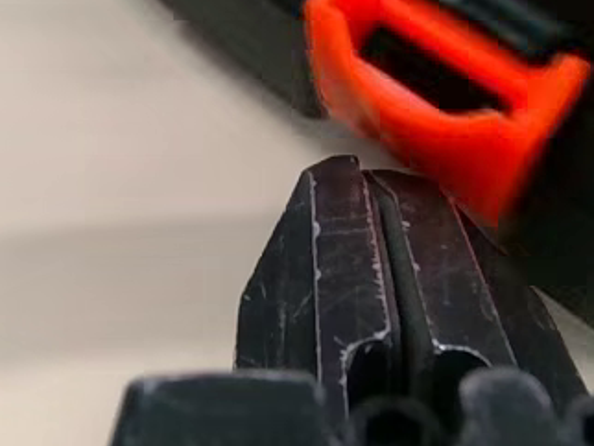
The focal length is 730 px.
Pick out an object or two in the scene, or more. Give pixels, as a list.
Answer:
- orange latch (443, 96)

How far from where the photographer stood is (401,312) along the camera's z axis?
0.07 metres

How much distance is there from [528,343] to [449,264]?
0.01m

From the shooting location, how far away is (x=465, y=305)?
66mm

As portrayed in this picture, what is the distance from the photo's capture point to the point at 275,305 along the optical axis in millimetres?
69

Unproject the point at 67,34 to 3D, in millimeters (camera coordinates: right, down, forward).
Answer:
(-44, -36, 138)

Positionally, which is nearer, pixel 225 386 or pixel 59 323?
pixel 225 386

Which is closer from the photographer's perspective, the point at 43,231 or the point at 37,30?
the point at 43,231

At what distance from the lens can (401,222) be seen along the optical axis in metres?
0.08

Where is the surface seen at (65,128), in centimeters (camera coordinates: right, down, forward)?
(-4.0, -1.7, 12.7)

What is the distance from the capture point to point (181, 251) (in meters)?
0.12

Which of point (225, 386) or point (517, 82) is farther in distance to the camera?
point (517, 82)

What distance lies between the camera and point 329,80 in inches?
3.16

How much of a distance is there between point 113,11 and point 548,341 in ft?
0.36

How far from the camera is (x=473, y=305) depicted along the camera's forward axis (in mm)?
66

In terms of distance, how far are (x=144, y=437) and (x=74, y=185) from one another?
0.249ft

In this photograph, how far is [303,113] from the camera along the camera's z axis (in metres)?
0.13
